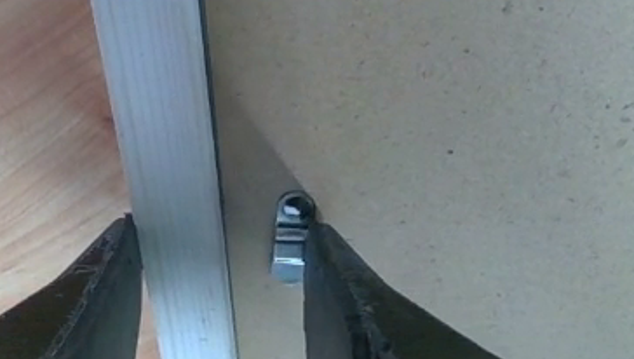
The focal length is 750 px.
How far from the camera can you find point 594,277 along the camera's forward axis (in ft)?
0.559

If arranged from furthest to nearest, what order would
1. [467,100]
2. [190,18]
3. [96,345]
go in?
[467,100] > [190,18] > [96,345]

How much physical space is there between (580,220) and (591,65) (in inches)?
1.41

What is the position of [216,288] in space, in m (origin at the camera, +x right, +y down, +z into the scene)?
(-0.021, 0.022, 0.152)

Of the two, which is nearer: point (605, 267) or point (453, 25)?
point (453, 25)

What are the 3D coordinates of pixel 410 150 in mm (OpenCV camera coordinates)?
(18, -6, 149)

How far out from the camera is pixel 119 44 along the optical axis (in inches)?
4.76

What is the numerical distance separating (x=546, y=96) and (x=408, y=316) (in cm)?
6.2

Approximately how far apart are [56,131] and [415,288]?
0.084m

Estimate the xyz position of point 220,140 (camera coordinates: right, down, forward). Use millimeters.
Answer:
(-19, -8, 144)

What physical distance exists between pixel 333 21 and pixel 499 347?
0.092 meters

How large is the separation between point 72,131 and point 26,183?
0.018 meters

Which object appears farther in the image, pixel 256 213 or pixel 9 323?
pixel 256 213

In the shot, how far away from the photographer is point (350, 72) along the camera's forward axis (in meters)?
0.138

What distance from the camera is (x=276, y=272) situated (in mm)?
163

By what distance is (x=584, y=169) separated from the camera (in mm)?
153

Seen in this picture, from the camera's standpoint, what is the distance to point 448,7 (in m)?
0.132

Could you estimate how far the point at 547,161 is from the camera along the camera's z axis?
0.151 metres

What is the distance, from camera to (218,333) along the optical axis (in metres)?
0.160

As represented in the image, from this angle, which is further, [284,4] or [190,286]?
[190,286]

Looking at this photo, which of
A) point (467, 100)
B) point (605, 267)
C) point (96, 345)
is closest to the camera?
point (96, 345)

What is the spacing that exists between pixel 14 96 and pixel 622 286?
0.134 m

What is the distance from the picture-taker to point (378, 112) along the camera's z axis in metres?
0.143
